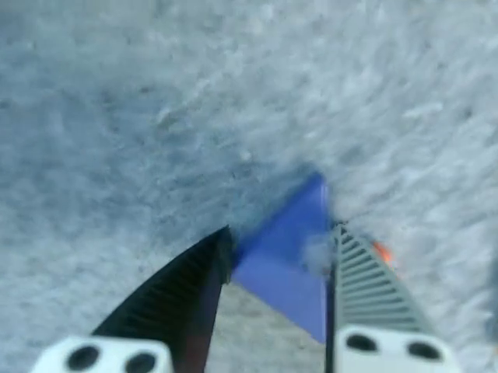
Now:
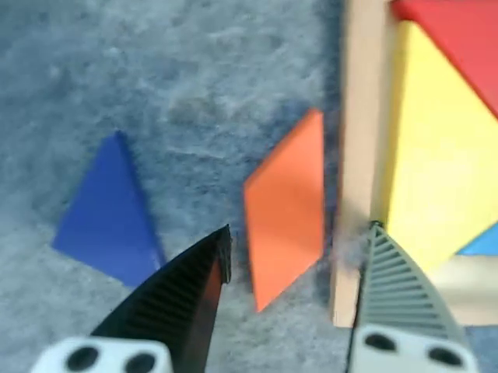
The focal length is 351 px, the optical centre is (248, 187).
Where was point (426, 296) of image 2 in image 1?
on the gripper
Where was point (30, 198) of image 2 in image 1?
hidden
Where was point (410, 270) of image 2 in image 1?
on the gripper
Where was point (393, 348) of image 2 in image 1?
on the gripper
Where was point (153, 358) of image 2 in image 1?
on the gripper
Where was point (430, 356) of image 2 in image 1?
on the gripper
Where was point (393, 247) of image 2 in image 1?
on the gripper
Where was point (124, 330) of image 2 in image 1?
on the gripper
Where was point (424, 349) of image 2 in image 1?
on the gripper
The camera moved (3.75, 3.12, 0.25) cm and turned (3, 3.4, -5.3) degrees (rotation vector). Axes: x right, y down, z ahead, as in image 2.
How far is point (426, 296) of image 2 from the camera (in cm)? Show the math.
Match in image 1: it moves with the camera, so can't triangulate
Depth by eye ~ 8.8 cm
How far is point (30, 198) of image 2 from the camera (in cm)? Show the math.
Match in image 1: hidden, so can't triangulate
Depth by eye ~ 12.2 cm
